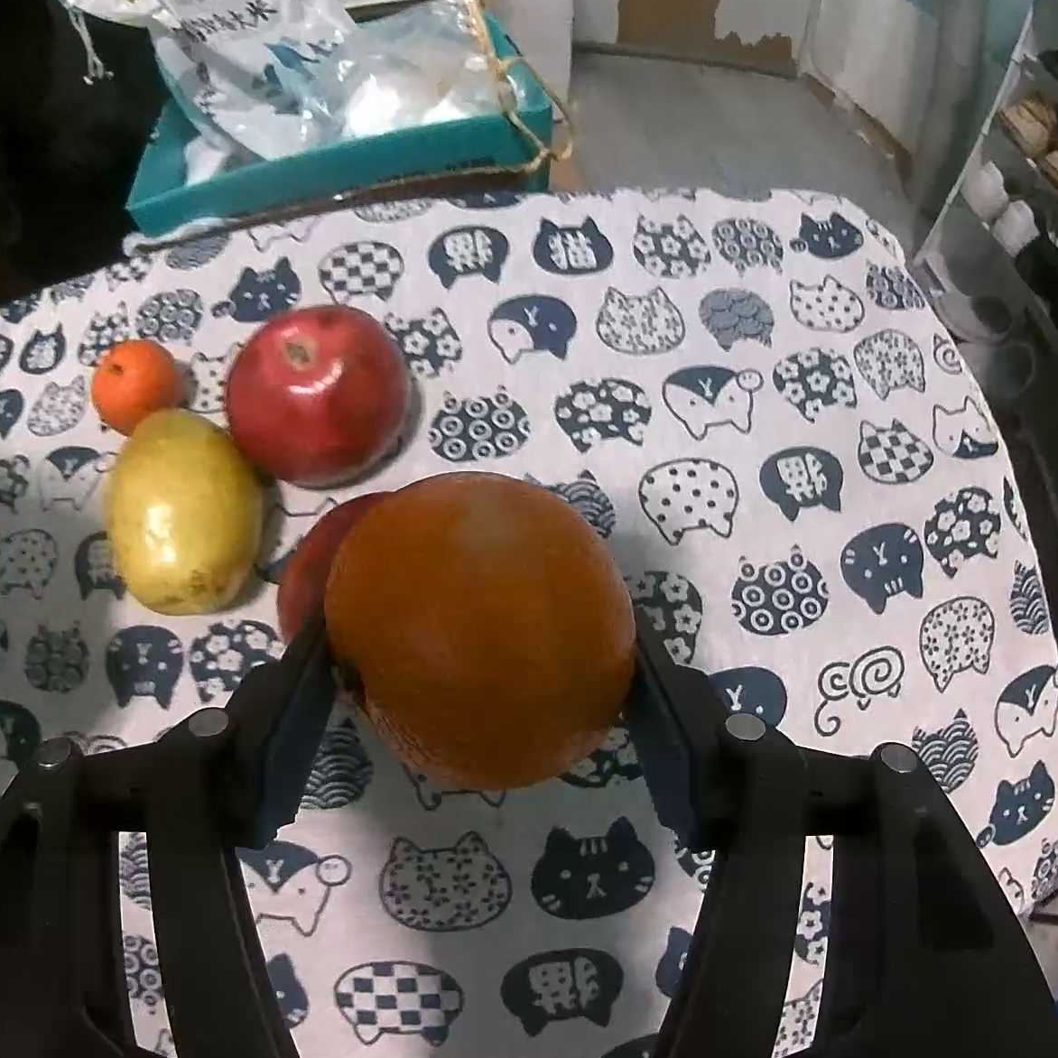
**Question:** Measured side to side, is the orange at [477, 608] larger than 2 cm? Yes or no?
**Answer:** yes

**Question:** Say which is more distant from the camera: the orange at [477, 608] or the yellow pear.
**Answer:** yellow pear

